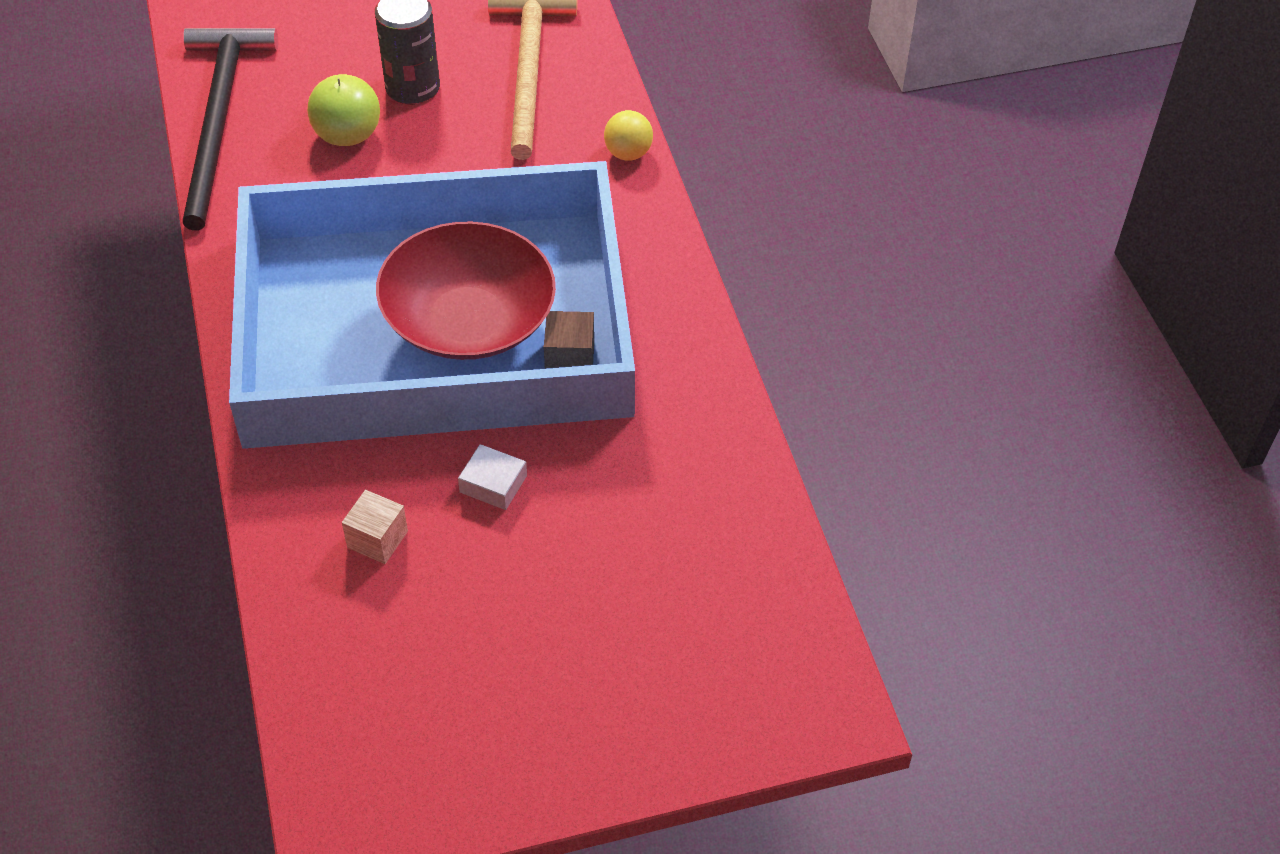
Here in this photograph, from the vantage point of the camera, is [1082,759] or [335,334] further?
[1082,759]

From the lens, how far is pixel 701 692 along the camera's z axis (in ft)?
5.252

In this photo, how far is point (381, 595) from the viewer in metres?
1.662

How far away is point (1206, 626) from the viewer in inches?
98.95

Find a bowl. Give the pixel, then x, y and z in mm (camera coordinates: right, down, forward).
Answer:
(465, 290), at (-187, -146, 1865)

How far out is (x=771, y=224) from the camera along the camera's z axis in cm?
299.6

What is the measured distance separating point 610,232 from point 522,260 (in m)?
0.099

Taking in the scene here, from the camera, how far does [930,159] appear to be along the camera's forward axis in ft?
10.161

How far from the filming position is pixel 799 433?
8.926ft

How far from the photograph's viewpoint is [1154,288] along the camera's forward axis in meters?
2.841

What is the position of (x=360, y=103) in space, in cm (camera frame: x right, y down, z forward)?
(-31.8, -36.8, 198.5)

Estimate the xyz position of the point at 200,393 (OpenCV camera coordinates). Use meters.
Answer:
(-0.696, -0.053, 2.759)

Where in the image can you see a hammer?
(528,62)

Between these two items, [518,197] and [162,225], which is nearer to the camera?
[518,197]

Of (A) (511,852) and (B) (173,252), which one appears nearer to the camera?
(A) (511,852)

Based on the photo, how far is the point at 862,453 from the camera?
2.698 metres

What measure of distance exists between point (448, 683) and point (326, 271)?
0.537m

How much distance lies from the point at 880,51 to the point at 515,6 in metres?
1.272

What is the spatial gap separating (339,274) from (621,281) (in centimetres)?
32.6
